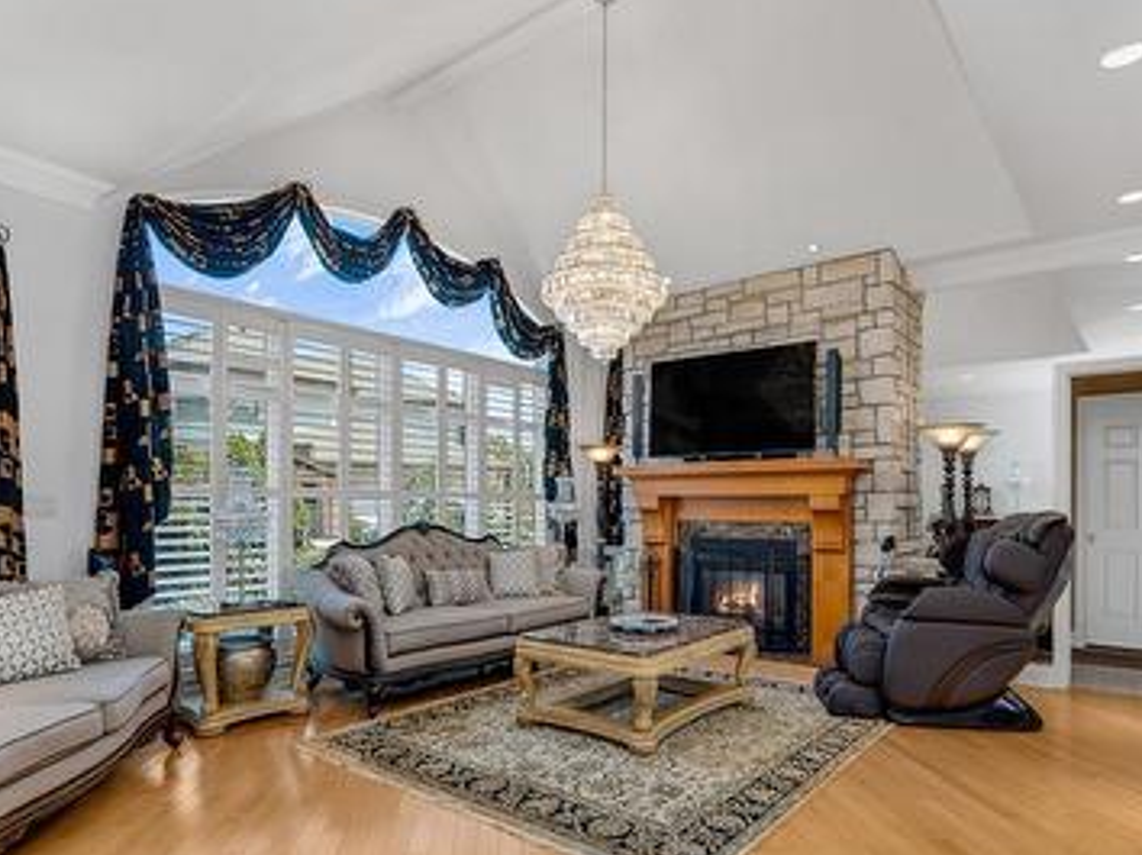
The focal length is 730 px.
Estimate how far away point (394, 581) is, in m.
4.836
